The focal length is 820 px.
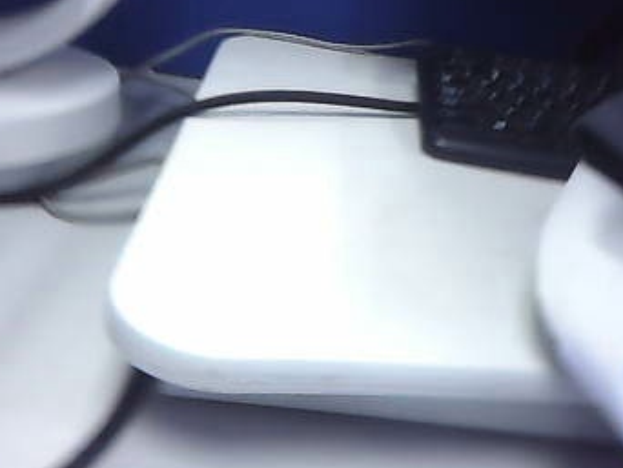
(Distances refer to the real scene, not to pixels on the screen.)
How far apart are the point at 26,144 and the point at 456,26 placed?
0.38m

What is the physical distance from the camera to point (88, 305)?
41.6cm

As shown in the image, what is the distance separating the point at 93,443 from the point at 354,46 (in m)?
0.44

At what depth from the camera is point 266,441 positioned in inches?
13.70

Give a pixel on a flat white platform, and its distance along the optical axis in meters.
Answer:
(316,281), 0.369 meters

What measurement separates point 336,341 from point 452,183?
182 mm

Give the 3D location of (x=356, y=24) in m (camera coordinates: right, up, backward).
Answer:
(0.038, 0.179, -0.698)

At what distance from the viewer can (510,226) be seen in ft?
1.45

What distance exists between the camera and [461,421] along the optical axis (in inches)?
13.67

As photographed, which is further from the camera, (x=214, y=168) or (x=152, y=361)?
(x=214, y=168)

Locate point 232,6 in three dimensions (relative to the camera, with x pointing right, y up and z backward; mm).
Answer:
(-67, 192, -693)

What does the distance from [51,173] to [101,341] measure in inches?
6.10

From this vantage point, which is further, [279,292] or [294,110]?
[294,110]

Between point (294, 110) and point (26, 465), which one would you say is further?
point (294, 110)

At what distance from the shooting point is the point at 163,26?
70.5cm

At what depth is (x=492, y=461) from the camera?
353 mm

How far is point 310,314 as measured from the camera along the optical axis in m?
0.35

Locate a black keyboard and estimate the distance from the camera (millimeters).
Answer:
[514,101], 565 millimeters

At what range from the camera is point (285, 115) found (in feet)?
1.76
